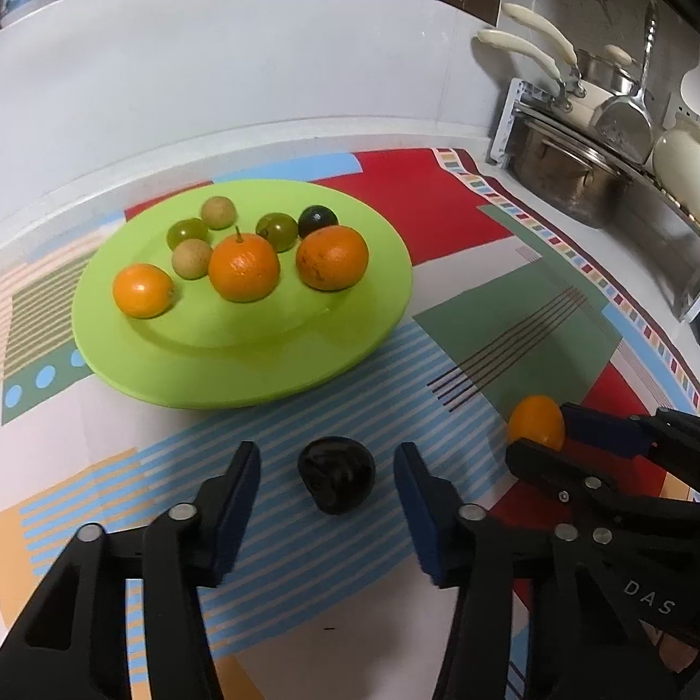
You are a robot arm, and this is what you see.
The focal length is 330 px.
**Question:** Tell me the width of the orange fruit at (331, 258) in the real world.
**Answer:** Somewhere near 1.6 inches.

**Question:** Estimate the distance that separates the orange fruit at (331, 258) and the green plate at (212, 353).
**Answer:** The distance is about 3.0 inches.

